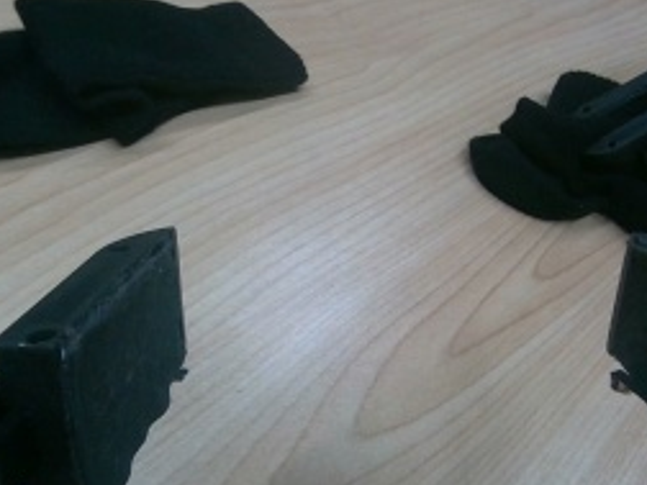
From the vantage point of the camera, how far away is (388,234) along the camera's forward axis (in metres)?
0.19

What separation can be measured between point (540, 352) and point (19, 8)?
23.1 cm

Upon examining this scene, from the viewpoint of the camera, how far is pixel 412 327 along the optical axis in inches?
6.55

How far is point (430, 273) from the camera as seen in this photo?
183 mm

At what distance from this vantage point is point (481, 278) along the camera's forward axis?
185 mm

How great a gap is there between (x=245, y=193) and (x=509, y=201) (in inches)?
4.00

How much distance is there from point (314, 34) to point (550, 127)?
0.13 m

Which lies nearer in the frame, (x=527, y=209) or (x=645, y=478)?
(x=645, y=478)

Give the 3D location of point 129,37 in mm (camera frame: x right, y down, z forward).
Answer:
(-75, -80, 219)

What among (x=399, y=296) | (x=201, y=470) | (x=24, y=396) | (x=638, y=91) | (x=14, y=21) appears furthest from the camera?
(x=14, y=21)

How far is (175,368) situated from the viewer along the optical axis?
9.6 cm

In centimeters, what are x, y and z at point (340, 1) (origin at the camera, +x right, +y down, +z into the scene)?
(1.0, -13.9, 32.1)

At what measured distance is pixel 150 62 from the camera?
0.680 feet

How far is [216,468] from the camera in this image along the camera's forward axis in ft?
0.43

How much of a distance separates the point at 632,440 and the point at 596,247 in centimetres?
7.9

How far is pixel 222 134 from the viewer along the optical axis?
0.22 metres

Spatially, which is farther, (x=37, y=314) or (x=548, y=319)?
(x=548, y=319)

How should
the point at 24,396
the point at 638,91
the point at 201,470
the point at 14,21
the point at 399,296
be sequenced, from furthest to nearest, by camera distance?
the point at 14,21 > the point at 638,91 > the point at 399,296 > the point at 201,470 > the point at 24,396

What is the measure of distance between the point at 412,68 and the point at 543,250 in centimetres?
12.6

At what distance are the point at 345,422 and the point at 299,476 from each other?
0.02 m

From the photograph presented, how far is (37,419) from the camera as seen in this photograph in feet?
0.21

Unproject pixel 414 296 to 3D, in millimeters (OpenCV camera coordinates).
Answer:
(29, 17, 175)

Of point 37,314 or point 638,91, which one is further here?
point 638,91
